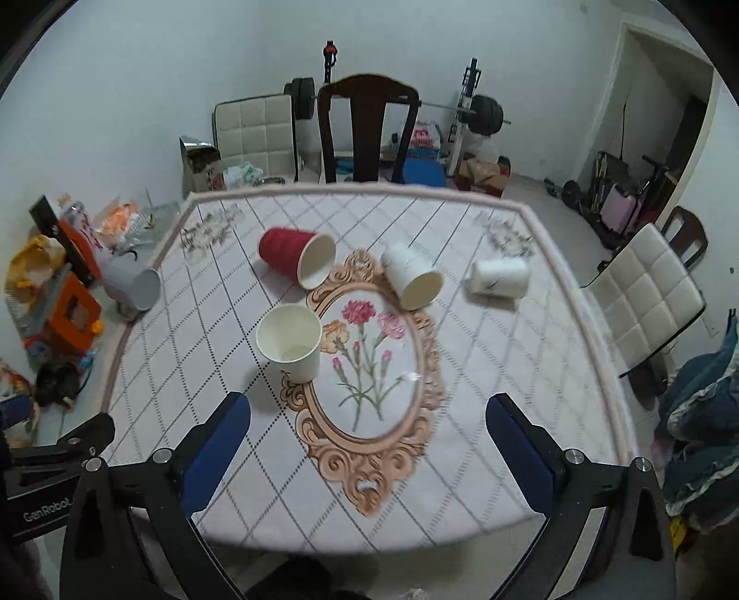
- Who is nearer to the camera, the point at x=208, y=331 or the point at x=420, y=164?
= point at x=208, y=331
- Which is nearer to us in this shot, the point at x=228, y=94 or the point at x=205, y=405?
= point at x=205, y=405
- The point at x=364, y=79 farther than the point at x=187, y=315 by? I need it in millimetres.
= 471
- Need depth of the point at x=566, y=347 from the camera. I need it in millimetres.
= 418
